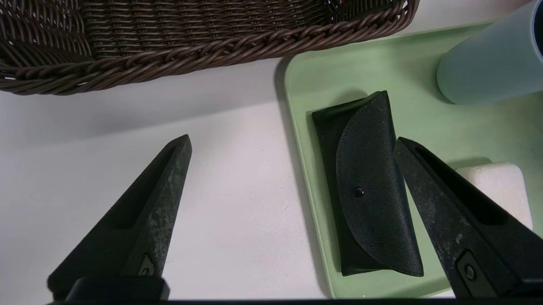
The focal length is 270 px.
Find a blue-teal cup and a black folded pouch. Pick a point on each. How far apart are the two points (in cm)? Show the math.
Blue-teal cup: pixel (487, 64), depth ≈ 23.4 cm
Black folded pouch: pixel (369, 187), depth ≈ 24.7 cm
Difference in the image plane ≈ 14.6 cm
Depth difference = 24.7 - 23.4 = 1.3 cm
Distance = sqrt(difference in the image plane^2 + depth difference^2) = sqrt(14.6^2 + 1.3^2) = 14.7 cm
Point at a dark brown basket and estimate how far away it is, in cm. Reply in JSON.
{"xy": [170, 51], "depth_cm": 16.9}
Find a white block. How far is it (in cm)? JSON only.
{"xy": [496, 187], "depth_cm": 27.0}
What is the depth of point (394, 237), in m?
0.243
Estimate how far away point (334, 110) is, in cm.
26.8
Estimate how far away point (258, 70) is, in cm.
27.8
